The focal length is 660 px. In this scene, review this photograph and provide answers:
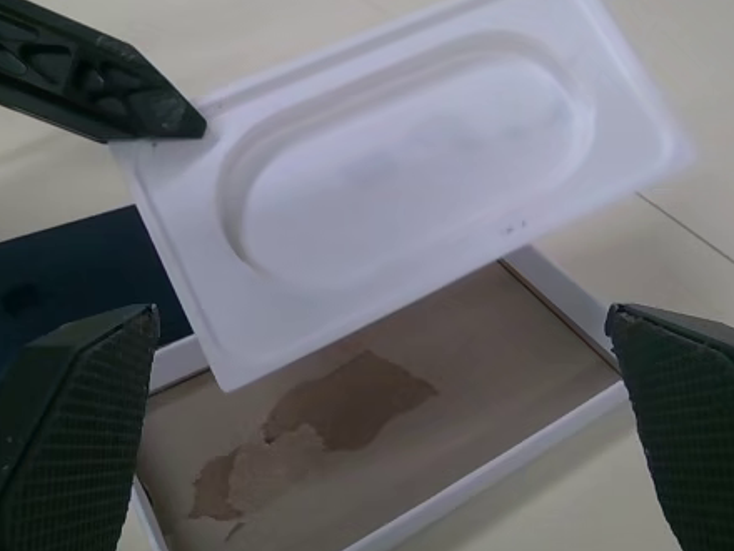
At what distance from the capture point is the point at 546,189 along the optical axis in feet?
0.624

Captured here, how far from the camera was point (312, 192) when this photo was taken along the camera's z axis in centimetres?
18.5

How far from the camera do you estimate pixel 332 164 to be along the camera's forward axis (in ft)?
0.613

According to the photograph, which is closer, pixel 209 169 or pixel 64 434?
pixel 64 434

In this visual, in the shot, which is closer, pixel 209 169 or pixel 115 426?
pixel 115 426

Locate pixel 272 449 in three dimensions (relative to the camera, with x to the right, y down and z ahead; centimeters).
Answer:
(-3.0, 5.6, 21.0)

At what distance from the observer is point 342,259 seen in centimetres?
18.4

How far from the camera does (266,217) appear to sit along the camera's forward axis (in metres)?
0.184

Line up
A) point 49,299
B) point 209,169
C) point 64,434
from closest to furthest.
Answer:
point 64,434 < point 209,169 < point 49,299

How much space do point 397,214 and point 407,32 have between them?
5.3 cm

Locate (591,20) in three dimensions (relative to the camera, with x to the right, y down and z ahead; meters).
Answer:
(0.067, -0.077, 0.202)

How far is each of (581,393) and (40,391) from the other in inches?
7.75

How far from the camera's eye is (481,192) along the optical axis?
0.189m

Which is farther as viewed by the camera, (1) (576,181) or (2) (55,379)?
(1) (576,181)

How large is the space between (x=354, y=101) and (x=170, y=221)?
6.2 centimetres

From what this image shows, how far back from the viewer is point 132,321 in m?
0.086

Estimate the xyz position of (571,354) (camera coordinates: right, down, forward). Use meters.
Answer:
(0.073, 0.028, 0.240)

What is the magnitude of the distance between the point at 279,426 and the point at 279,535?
3.7 centimetres

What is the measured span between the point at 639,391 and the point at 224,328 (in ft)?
0.380

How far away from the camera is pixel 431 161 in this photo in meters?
0.189

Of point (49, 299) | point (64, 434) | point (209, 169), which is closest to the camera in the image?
point (64, 434)

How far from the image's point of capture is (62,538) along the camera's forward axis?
64mm
